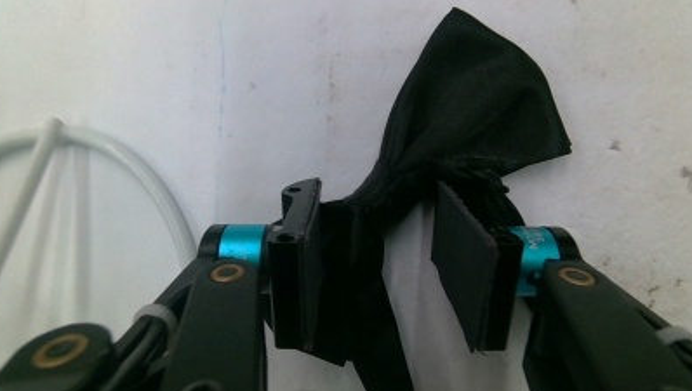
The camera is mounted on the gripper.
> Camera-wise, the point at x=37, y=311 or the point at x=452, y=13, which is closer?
The point at x=452, y=13.
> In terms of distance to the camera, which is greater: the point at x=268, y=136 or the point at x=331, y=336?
The point at x=268, y=136.
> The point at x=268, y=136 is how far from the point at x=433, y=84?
0.055 m.
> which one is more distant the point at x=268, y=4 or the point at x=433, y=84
The point at x=268, y=4.
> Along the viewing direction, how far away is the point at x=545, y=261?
0.071 m.
